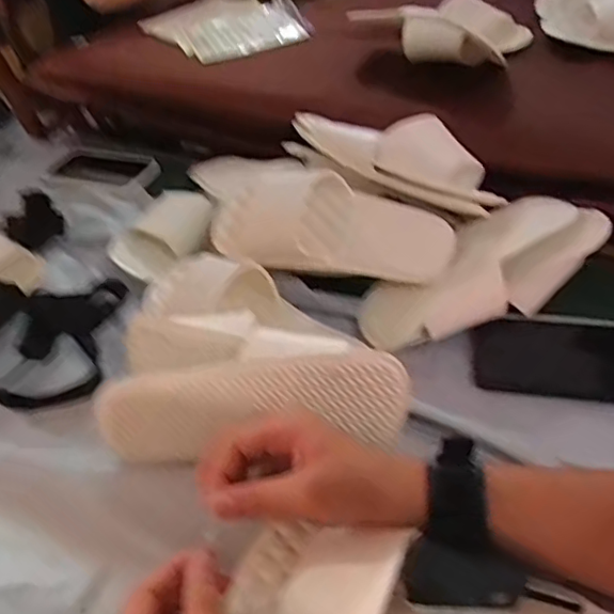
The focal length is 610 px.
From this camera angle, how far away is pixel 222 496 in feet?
1.310

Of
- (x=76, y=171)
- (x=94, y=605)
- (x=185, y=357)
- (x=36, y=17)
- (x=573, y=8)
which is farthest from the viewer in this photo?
(x=36, y=17)

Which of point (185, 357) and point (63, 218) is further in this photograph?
point (63, 218)

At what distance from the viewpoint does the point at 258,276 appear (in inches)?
23.47

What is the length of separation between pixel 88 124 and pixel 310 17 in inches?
15.72

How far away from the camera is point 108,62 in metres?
0.976

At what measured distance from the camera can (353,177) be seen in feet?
2.051

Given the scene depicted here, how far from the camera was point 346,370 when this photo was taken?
457mm

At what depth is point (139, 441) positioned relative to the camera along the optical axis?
0.474 meters

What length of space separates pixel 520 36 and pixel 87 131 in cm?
67.4

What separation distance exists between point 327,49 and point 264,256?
41.7 centimetres

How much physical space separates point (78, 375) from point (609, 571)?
18.59 inches

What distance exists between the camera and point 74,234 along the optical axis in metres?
0.779

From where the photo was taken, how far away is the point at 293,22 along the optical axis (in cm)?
94.0

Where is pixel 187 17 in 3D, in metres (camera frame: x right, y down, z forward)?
(-0.204, -0.494, 1.020)

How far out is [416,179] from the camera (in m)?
0.598

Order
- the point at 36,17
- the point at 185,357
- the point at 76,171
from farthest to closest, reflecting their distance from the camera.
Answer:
the point at 36,17 > the point at 76,171 > the point at 185,357

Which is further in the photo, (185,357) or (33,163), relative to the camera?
(33,163)

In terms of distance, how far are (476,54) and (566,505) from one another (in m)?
0.529

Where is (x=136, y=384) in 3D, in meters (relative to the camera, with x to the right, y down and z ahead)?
(-0.129, 0.058, 0.461)

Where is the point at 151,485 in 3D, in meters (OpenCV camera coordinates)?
(-0.122, 0.140, 0.483)

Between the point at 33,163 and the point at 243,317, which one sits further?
the point at 33,163

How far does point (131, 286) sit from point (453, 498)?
0.413 m
